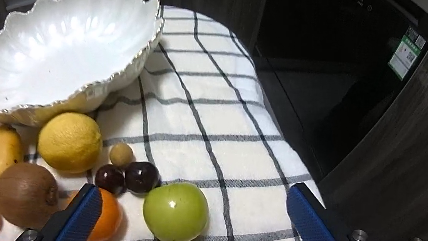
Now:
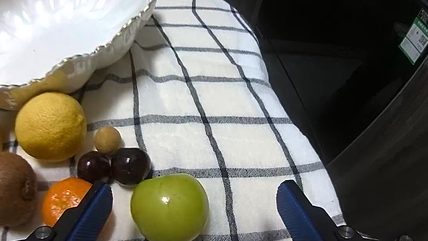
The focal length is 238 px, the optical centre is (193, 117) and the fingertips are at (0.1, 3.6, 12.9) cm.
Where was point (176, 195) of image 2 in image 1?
[181, 200]
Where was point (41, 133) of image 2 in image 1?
[64, 148]
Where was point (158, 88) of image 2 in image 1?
[164, 109]
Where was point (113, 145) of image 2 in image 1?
[126, 159]
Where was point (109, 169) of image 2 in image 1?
[123, 179]
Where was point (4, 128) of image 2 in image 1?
[24, 142]
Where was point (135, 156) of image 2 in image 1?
[145, 169]
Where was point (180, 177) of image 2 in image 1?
[184, 185]
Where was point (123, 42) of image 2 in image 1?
[135, 69]
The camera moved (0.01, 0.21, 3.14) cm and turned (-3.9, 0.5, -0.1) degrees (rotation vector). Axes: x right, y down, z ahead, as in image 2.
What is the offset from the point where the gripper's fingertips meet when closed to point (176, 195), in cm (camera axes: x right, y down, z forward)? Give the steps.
Same point in image 1: (181, 200)
Lens distortion: small
Without the rotation = (181, 200) rotated by (3.9, -0.5, 0.1) degrees = (179, 182)
Parallax in y = 182 - 195 = -13 px
Pixels from centre = 182 - 117 = 65 px
Depth = (focal length * move down - pixels from centre * move ahead) / parallax = (238 * 0.21 - 65 * 3.14) / (-13) = (49.98 - 204.1) / (-13) = -154.12 / (-13) = 11.9 cm
Right of the camera = (x - centre x) * depth / focal length = (176 - 193) * 11.9 / 238 = -0.9 cm
Down from the camera = (y - centre y) * depth / focal length = (195 - 117) * 11.9 / 238 = 3.9 cm
From the fingertips = (right, down, depth) - fingertips = (-0.9, 3.9, 11.9) - (0.1, 3.6, 12.9) = (-1.0, 0.3, -1.0) cm
Is that point where the fingertips would close? yes
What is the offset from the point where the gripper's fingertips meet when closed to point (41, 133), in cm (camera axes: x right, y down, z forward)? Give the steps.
Same point in image 1: (64, 148)
Lens distortion: too large to triangulate
Depth ≈ 14.2 cm
Right of the camera ≈ -10.7 cm
Down from the camera ≈ 1.2 cm
From the fingertips = (right, down, depth) - fingertips = (-10.7, 1.2, 14.2) - (0.1, 3.6, 12.9) = (-10.8, -2.4, 1.3) cm
Is that point where the fingertips would close? no
